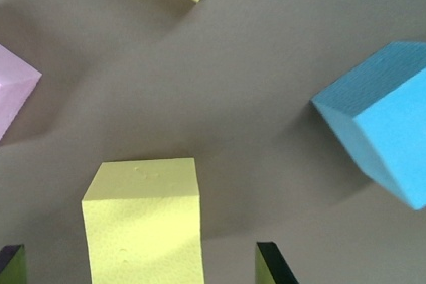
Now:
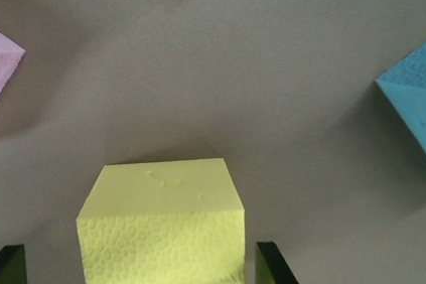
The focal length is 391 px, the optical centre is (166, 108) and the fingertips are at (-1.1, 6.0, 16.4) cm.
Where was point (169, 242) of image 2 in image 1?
[146, 218]
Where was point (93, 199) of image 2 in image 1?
[93, 187]
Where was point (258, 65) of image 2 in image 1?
[220, 87]
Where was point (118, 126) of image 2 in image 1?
[113, 132]
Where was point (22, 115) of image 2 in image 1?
[39, 123]
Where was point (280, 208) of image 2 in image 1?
[237, 197]
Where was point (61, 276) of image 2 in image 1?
[68, 248]
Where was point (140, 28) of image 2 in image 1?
[130, 58]
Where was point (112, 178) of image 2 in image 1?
[108, 172]
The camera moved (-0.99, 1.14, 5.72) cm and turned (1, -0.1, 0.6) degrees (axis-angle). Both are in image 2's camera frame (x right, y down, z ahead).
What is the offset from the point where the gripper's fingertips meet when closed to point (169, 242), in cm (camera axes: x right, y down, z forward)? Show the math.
In image 1: (146, 218)
Lens distortion: small
Without the rotation = (146, 218) rotated by (-1, 0.1, -0.6) degrees = (148, 226)
Shift in x = 148 - 169 = -21 px
Pixels from centre = 148 - 166 = -18 px
Depth = (focal length · move right - pixels from centre · move ahead) / shift = (391 · (-0.99) - (-18) · 5.72) / (-21) = (-387.09 - (-102.96)) / (-21) = -284.13 / (-21) = 13.5 cm
Right of the camera = (x - centre x) · depth / focal length = (169 - 166) · 13.5 / 391 = 0.1 cm
Down from the camera = (y - centre y) · depth / focal length = (242 - 108) · 13.5 / 391 = 4.6 cm
Offset = (right, down, depth) - fingertips = (0.1, 4.6, 13.5) - (-1.1, 6.0, 16.4) = (1.2, -1.4, -2.9) cm
Between the fingers? maybe
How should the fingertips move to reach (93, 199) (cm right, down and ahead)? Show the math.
In image 1: (93, 187)
Lens distortion: small
Without the rotation = (93, 187) rotated by (-1, 0.1, -0.6) degrees = (94, 195)
Shift in y = 195 - 199 = -4 px, too small to triangulate
Depth by eye ≈ 15.5 cm
Right of the camera = (x - centre x) · depth / focal length = (93 - 166) · 15.5 / 391 = -2.9 cm
Down from the camera = (y - centre y) · depth / focal length = (199 - 108) · 15.5 / 391 = 3.6 cm
Offset = (right, down, depth) - fingertips = (-2.9, 3.6, 15.5) - (-1.1, 6.0, 16.4) = (-1.8, -2.4, -0.9) cm
Between the fingers? no
